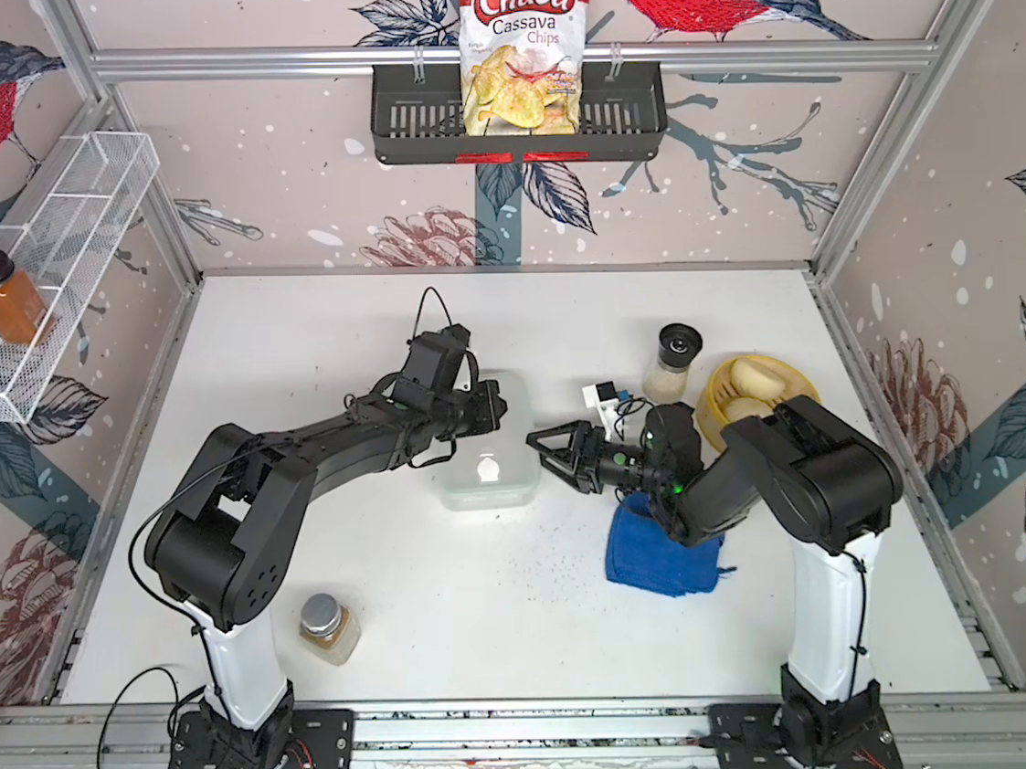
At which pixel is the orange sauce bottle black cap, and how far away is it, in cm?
(5, 299), 67.3 cm
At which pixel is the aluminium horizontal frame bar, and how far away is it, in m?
(126, 62), 0.956 m
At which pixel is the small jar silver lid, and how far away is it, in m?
(322, 615), 0.740 m
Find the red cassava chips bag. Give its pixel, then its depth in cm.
(522, 5), 86.4 cm
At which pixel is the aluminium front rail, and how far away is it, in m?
(122, 743), 0.761 m
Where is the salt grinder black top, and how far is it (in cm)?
(680, 344), 97.7 cm
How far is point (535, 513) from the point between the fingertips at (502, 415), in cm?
14.5
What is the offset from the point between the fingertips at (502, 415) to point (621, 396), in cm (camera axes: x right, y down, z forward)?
16.7, -2.8, -1.8
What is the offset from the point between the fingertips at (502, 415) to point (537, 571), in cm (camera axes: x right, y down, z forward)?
4.4, 19.8, -6.8
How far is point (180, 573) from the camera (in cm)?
49.7
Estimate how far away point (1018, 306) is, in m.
0.829
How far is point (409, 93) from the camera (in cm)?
94.2
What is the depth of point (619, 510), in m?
0.914
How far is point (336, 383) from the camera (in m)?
1.074
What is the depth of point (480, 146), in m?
0.947
